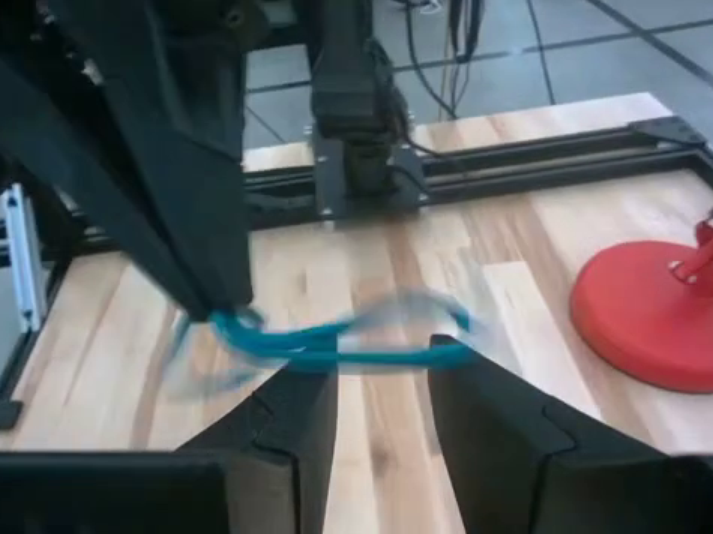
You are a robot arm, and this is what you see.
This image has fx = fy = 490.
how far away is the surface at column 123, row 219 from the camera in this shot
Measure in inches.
Somewhere near 3.9 in.

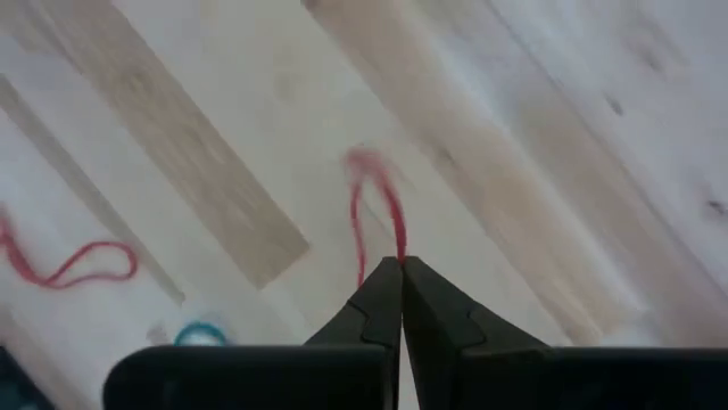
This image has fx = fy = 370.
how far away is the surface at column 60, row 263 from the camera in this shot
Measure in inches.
Somewhere near 9.9 in.

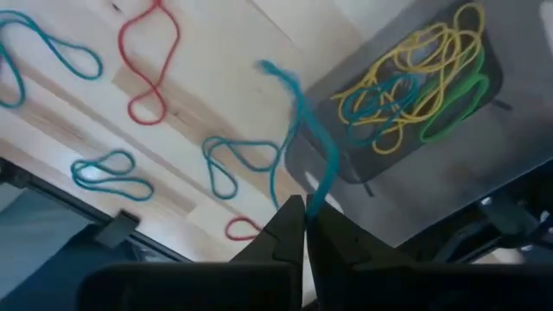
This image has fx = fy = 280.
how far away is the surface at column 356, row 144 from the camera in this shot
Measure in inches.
Somewhere near 11.2 in.

